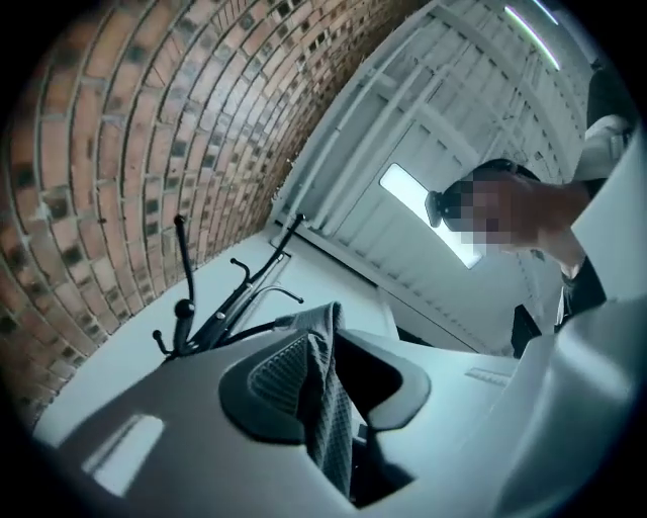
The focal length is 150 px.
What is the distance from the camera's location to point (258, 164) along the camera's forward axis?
2.128 feet

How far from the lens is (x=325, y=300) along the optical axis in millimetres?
1039

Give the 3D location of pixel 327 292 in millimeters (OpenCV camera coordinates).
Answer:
(31, 279, 1130)

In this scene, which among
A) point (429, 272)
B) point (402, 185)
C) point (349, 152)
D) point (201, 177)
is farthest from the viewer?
point (429, 272)

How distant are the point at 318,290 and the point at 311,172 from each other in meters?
0.901

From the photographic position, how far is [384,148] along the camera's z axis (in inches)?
40.56

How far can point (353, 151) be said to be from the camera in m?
1.307

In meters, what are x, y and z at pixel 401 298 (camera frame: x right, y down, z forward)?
(0.982, 0.535, 1.732)

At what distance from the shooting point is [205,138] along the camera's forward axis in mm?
309

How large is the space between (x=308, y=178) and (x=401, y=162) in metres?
0.964

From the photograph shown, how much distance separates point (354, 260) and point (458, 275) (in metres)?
1.543

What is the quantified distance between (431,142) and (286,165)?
1.452m

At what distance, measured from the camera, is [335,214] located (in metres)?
1.347

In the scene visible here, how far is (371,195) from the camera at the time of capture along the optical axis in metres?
1.472

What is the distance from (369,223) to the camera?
1.600 m

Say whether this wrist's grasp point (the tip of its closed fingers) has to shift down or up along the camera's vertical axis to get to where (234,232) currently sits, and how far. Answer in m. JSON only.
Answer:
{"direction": "up", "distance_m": 0.198}

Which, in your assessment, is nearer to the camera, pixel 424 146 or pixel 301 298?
pixel 301 298

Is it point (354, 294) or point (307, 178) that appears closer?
point (307, 178)

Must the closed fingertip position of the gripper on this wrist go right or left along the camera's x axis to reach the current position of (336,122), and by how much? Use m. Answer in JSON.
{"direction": "right", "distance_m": 0.091}

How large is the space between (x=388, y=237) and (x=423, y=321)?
1358 millimetres

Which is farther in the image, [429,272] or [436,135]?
[429,272]

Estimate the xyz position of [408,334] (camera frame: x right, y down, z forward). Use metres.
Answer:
(1.287, 1.175, 1.954)

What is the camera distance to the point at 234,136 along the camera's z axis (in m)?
0.400

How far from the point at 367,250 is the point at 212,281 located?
153.5 centimetres

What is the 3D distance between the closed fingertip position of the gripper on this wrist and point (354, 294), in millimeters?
1276

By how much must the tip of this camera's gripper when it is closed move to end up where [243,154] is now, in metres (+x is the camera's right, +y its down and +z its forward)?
(-0.332, -0.467, 0.397)

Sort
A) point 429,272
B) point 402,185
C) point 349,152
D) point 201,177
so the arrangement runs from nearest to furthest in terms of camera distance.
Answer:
point 201,177
point 402,185
point 349,152
point 429,272
